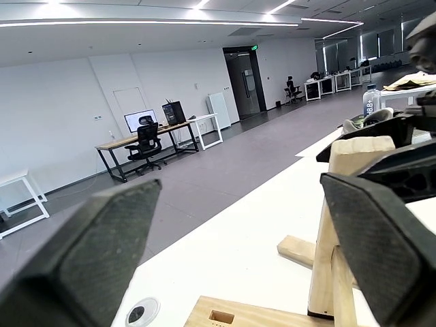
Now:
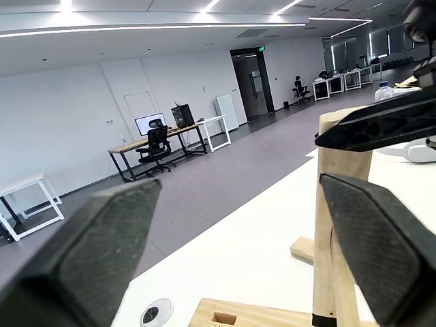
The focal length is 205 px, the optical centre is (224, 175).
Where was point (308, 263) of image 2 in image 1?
[295, 261]
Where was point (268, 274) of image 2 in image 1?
[256, 272]
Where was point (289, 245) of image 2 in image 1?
[276, 244]
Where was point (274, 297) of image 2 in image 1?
[261, 296]
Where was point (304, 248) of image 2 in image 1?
[290, 246]
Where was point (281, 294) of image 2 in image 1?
[268, 293]
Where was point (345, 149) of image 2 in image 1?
moved
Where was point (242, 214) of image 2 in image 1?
[231, 212]
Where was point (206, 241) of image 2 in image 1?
[194, 240]
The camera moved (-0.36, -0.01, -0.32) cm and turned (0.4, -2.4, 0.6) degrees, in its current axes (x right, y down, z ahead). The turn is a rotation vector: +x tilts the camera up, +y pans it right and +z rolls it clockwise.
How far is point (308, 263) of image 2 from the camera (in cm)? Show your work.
In image 1: (295, 261)
Lens distortion: small
With the camera's turn undone = (295, 261) rotated by (-0.4, 2.4, -0.6) degrees = (306, 263)
Disparity in x = 306 - 308 = -2 px, too small to triangulate
Depth by eye: about 32.2 cm
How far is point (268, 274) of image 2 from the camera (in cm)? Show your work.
In image 1: (256, 272)
Lens distortion: small
With the camera's turn undone = (256, 272) rotated by (-0.4, 2.4, -0.6) degrees = (266, 274)
Disparity in x = 266 - 268 = -2 px, too small to triangulate
Depth by eye: about 32.2 cm
